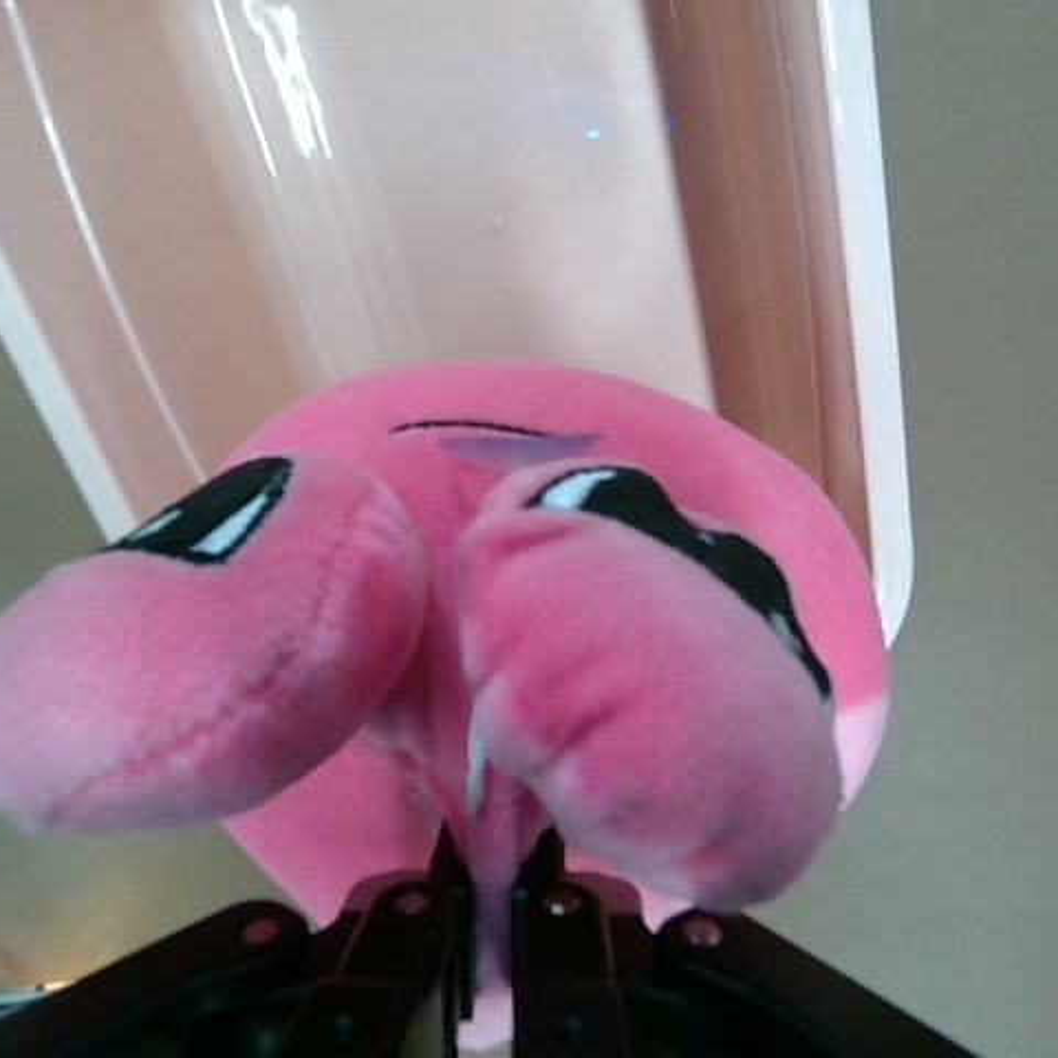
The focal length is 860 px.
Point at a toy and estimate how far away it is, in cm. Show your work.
Pixel: (503, 600)
Edge pixels: (159, 516), (819, 843)
Apparent size = sqrt((819 - 159)**2 + (843 - 516)**2) = 737 px
Actual size ~ 8.9 cm
Distance from the camera = focal length * actual size / apparent size = 860 * 8.9 / 737 = 10.4 cm
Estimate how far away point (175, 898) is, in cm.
53.6
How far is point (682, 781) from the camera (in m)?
0.092
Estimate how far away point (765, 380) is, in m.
0.359
